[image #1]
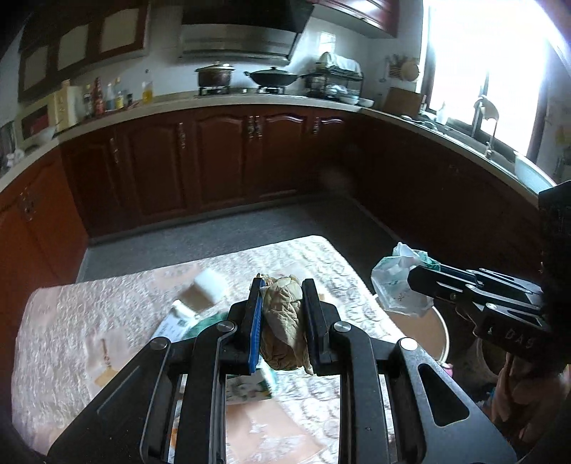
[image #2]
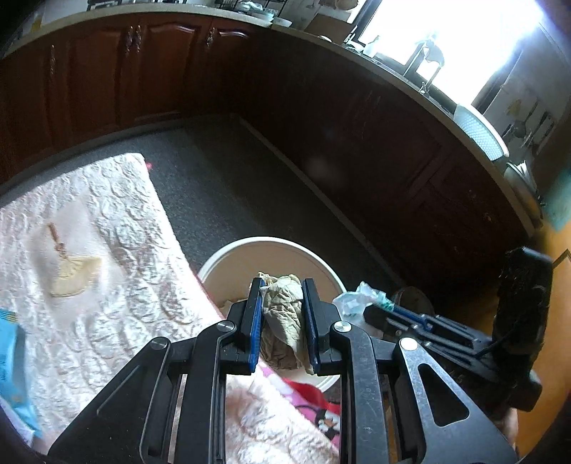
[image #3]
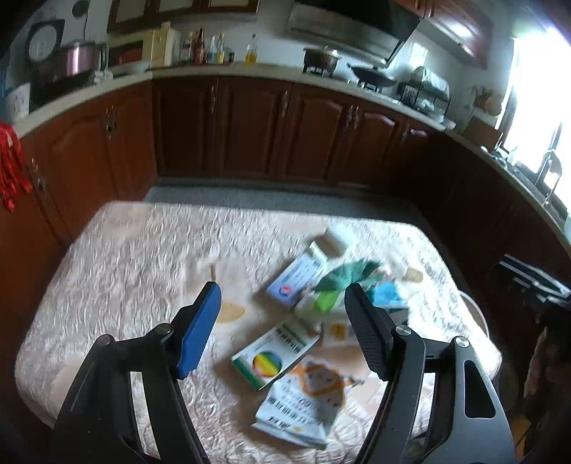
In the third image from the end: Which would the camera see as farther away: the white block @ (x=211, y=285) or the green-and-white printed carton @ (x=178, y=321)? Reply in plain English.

Between the white block @ (x=211, y=285) and the green-and-white printed carton @ (x=178, y=321), the more distant from the lens is the white block.

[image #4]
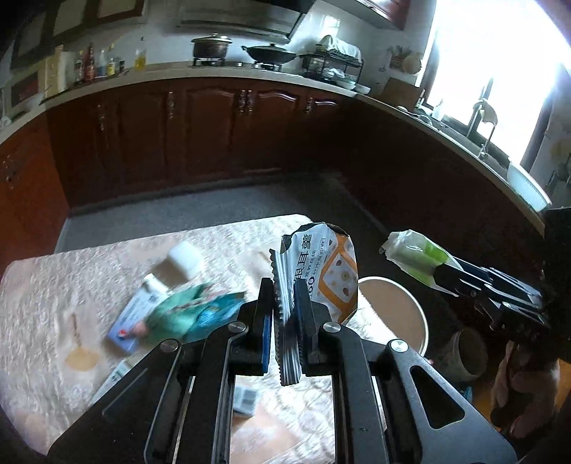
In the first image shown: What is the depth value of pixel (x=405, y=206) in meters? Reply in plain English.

The camera is separated from pixel (x=405, y=206) by 1.28 m.

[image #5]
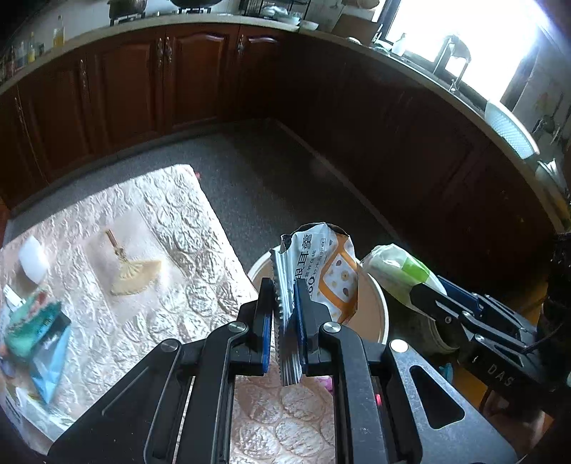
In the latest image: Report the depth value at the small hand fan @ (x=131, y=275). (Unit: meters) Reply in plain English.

The distance between the camera and the small hand fan @ (x=131, y=275) comes out to 0.21 m.

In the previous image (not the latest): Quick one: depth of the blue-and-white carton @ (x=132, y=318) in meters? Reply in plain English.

The distance from the camera to the blue-and-white carton @ (x=132, y=318) is 0.25 m.

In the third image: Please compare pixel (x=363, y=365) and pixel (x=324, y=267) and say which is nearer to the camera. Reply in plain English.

Of pixel (x=324, y=267) and pixel (x=363, y=365), the one nearer the lens is pixel (x=363, y=365).

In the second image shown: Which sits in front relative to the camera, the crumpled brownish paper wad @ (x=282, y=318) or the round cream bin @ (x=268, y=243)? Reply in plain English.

Of the two, the crumpled brownish paper wad @ (x=282, y=318) and the round cream bin @ (x=268, y=243), the one nearest the camera is the crumpled brownish paper wad.

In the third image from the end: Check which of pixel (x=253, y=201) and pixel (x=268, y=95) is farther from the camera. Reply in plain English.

Between pixel (x=253, y=201) and pixel (x=268, y=95), the greater distance from the camera belongs to pixel (x=253, y=201).

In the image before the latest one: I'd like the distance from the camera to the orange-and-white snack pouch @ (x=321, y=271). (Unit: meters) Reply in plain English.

The distance between the camera and the orange-and-white snack pouch @ (x=321, y=271) comes out to 0.15 m.

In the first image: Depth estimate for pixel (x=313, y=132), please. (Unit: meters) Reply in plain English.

Pixel (x=313, y=132) is at a depth of 1.37 m.

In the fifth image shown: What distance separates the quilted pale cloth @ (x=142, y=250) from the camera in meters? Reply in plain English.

The estimated depth of the quilted pale cloth @ (x=142, y=250) from the camera is 0.23 m.

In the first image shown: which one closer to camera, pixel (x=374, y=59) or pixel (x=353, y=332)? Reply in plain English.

Comparing how far pixel (x=374, y=59) and pixel (x=353, y=332) are from the camera, the nearer is pixel (x=353, y=332).

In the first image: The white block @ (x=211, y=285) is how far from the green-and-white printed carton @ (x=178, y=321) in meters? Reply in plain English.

Taking depth into account, the green-and-white printed carton @ (x=178, y=321) and the white block @ (x=211, y=285) are 0.09 m apart.

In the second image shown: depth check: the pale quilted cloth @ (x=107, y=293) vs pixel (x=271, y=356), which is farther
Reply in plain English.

Of the pale quilted cloth @ (x=107, y=293) and pixel (x=271, y=356), the more distant from the viewpoint is the pale quilted cloth @ (x=107, y=293).

